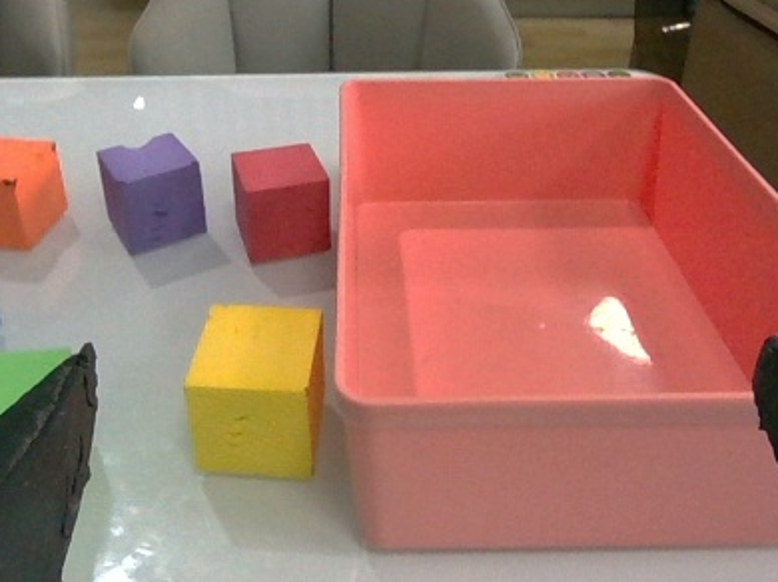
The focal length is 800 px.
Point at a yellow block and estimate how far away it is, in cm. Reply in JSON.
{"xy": [254, 385], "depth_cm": 37.3}
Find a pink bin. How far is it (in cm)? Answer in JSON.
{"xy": [569, 278], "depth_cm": 54.4}
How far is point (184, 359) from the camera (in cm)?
48.6
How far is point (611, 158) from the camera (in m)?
0.61
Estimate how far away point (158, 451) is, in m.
0.42
